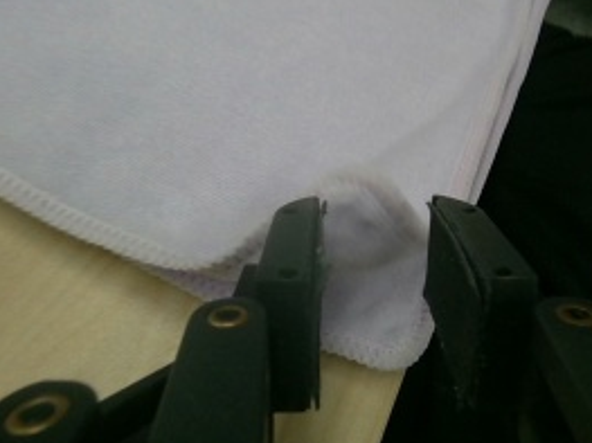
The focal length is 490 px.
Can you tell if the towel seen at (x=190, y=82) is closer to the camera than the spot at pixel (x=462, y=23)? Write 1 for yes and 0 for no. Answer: 1
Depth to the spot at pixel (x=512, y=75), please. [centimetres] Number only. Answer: 19.1
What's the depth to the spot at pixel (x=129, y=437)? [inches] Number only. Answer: 2.5
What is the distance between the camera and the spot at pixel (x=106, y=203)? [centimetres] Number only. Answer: 14.4
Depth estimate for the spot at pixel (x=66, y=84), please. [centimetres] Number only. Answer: 16.7
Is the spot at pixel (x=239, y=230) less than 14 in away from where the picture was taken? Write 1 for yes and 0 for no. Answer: 1
